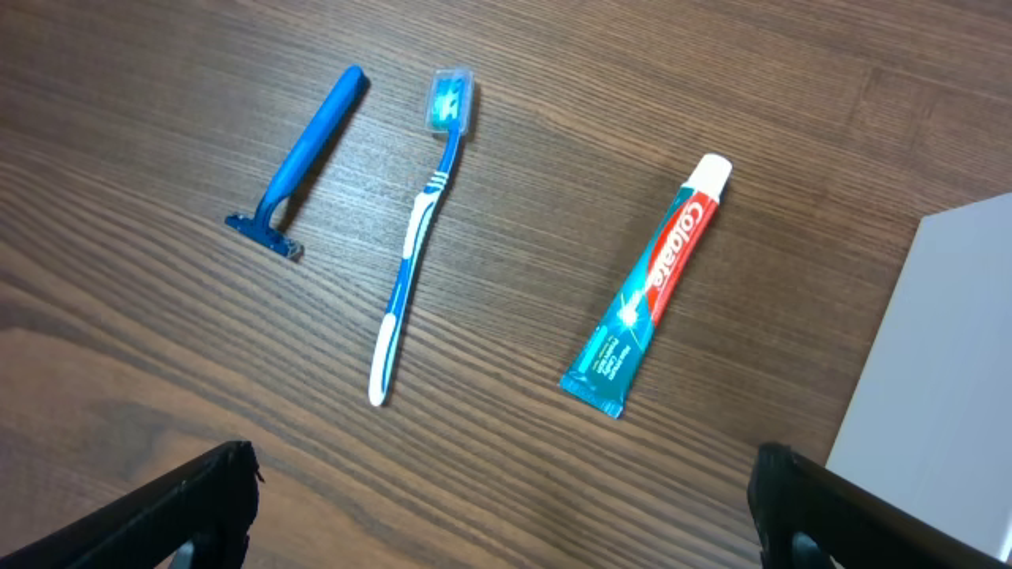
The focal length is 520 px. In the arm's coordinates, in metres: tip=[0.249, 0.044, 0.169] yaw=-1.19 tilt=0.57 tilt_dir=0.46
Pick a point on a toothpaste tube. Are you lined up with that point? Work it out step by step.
Toothpaste tube: at (603, 370)
Where the gripper would land: (521, 387)
Error right in the picture ≈ 0.043 m
Error up in the picture ≈ 0.010 m
Picture right, in the arm's axes = (cos(yaw), sin(yaw)) = (cos(-1.19), sin(-1.19)) = (0.372, -0.928)
Picture up, in the arm's axes = (-sin(yaw), cos(yaw)) = (0.928, 0.372)
Move = error right × picture right + error up × picture up = 0.043 × (0.372, -0.928) + 0.010 × (0.928, 0.372) = (0.025, -0.036) m
New position = tip + move = (0.249, 0.044) + (0.025, -0.036) = (0.274, 0.008) m
Length of the move = √(0.025² + (-0.036)²) = 0.044 m
Lined up (within 0.02 m)? 0.044 ≥ 0.02, so no
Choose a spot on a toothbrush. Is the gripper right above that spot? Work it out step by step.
Toothbrush: at (448, 109)
Where the gripper would land: (521, 387)
Error right in the picture ≈ -0.038 m
Error up in the picture ≈ 0.147 m
Picture right, in the arm's axes = (cos(yaw), sin(yaw)) = (cos(-1.19), sin(-1.19)) = (0.372, -0.928)
Picture up, in the arm's axes = (-sin(yaw), cos(yaw)) = (0.928, 0.372)
Move = error right × picture right + error up × picture up = -0.038 × (0.372, -0.928) + 0.147 × (0.928, 0.372) = (0.122, 0.090) m
New position = tip + move = (0.249, 0.044) + (0.122, 0.090) = (0.371, 0.134) m
Length of the move = √(0.122² + 0.090²) = 0.152 m
Lined up (within 0.02 m)? 0.152 ≥ 0.02, so no
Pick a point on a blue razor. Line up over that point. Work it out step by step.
Blue razor: at (250, 226)
Where the gripper would land: (521, 387)
Error right in the picture ≈ -0.146 m
Error up in the picture ≈ 0.084 m
Picture right, in the arm's axes = (cos(yaw), sin(yaw)) = (cos(-1.19), sin(-1.19)) = (0.372, -0.928)
Picture up, in the arm's axes = (-sin(yaw), cos(yaw)) = (0.928, 0.372)
Move = error right × picture right + error up × picture up = -0.146 × (0.372, -0.928) + 0.084 × (0.928, 0.372) = (0.024, 0.167) m
New position = tip + move = (0.249, 0.044) + (0.024, 0.167) = (0.273, 0.211) m
Length of the move = √(0.024² + 0.167²) = 0.169 m
Already lined up (within 0.02 m)? 0.169 ≥ 0.02, so no
